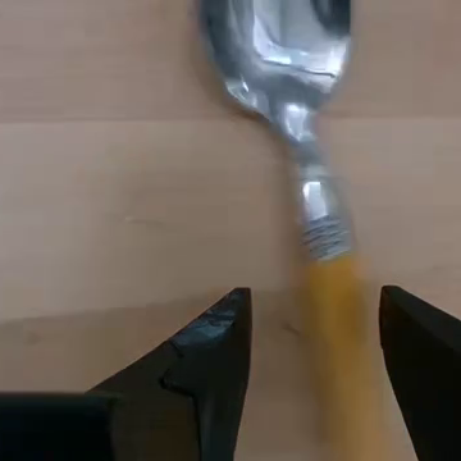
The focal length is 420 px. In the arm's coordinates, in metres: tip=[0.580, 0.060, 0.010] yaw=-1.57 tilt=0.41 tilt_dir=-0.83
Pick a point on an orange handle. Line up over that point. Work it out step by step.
Orange handle: pixel (350, 383)
Going straight down, the gripper lands at: (309, 305)
Offset right in the picture ≈ 0.012 m
Offset up in the picture ≈ -0.023 m
Picture right, in the arm's axes = (cos(yaw), sin(yaw)) = (cos(-1.57), sin(-1.57)) = (0.001, -1.000)
Picture up, in the arm's axes = (-sin(yaw), cos(yaw)) = (1.000, 0.001)
Move = offset right · picture right + offset up · picture up = 0.012 · (0.001, -1.000) + (-0.023) · (1.000, 0.001) = (-0.023, -0.012) m
New position = tip + move = (0.580, 0.060) + (-0.023, -0.012) = (0.557, 0.048) m
Length of the move = √((-0.023)² + (-0.012)²) = 0.026 m
Already lined up (within 0.02 m)? 0.026 ≥ 0.02, so no
